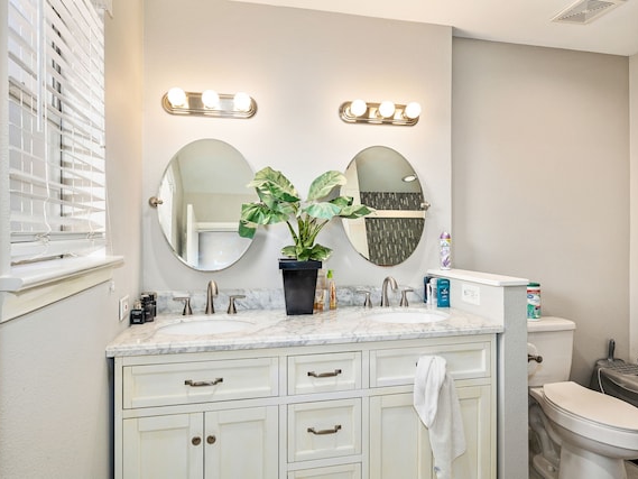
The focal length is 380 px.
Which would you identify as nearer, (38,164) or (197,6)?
(38,164)

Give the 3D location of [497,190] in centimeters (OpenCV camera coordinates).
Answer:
(120, -33, 259)

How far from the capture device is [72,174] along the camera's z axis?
1.10 metres

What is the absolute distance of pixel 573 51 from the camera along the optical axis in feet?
8.94

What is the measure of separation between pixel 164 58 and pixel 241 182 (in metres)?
0.77

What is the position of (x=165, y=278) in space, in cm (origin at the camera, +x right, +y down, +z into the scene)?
(-83, 21, 204)

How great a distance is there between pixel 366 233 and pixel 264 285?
68 centimetres

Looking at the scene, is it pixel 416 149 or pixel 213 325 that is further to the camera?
pixel 416 149

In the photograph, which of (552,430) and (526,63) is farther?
(526,63)

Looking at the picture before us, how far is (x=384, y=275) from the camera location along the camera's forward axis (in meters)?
2.32

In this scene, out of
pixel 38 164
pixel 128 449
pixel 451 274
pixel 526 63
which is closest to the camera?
pixel 38 164

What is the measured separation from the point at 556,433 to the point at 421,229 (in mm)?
1291

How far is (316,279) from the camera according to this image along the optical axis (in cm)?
202

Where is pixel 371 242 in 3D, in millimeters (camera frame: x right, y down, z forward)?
(317, 21, 2300)

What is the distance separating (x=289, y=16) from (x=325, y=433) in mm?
2181

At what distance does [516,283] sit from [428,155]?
3.23 ft

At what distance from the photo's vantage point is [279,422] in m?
1.54

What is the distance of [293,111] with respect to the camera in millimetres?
2201

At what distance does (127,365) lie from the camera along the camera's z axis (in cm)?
142

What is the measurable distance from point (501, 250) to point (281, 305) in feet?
5.05

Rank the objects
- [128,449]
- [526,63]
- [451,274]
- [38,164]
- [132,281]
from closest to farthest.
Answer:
[38,164] → [128,449] → [132,281] → [451,274] → [526,63]

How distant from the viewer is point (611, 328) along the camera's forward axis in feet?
9.06

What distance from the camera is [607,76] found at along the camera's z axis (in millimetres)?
2788
